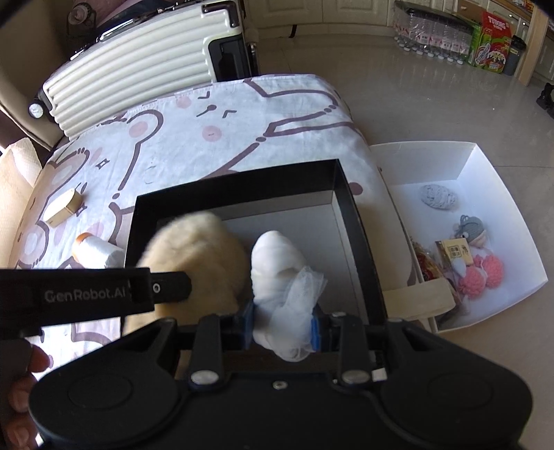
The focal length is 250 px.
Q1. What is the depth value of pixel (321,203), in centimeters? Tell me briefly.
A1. Depth: 25.6 cm.

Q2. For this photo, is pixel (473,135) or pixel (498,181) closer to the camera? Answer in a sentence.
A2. Pixel (498,181) is the nearer one.

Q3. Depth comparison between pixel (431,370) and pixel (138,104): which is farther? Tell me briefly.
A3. Farther: pixel (138,104)

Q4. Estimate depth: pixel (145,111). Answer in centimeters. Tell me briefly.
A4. 42.5 cm, roughly.

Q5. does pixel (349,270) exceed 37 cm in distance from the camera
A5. No

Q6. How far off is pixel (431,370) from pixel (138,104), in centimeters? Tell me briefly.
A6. 62.5 cm

